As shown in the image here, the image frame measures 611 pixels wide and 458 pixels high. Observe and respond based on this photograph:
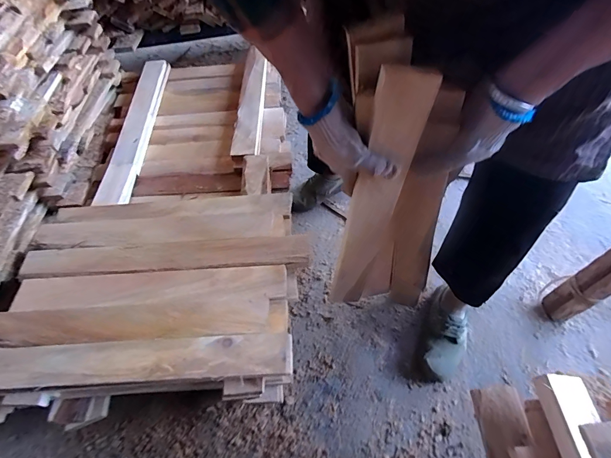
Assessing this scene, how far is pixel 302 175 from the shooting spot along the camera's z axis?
3.681 ft

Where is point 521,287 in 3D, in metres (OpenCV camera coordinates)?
(0.545, 0.148, 0.860)

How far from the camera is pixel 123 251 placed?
2.197ft

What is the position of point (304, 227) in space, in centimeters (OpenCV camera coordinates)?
(-0.3, -0.4, 99.5)

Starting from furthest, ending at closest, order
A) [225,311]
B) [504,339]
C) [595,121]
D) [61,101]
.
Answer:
[61,101], [504,339], [225,311], [595,121]

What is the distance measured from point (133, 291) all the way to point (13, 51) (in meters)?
0.645

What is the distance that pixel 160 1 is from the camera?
3.877 feet

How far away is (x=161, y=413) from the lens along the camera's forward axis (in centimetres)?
72.7

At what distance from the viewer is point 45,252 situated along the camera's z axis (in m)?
0.674

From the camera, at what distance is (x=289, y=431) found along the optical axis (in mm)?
696

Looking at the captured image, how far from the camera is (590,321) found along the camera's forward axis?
2.626ft

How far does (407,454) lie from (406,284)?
1.077ft

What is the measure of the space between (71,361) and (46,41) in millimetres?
828

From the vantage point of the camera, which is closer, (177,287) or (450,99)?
(450,99)

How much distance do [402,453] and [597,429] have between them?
445 millimetres

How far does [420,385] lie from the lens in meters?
0.733

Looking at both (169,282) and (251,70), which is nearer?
(169,282)

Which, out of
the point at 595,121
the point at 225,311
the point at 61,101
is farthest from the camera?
the point at 61,101

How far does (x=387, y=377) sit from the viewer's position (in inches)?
29.40

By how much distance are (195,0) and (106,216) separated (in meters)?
0.928

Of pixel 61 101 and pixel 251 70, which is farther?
pixel 251 70

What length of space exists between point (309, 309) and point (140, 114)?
0.744 meters

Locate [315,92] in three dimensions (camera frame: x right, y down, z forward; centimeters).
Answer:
(1.1, -15.3, 38.0)
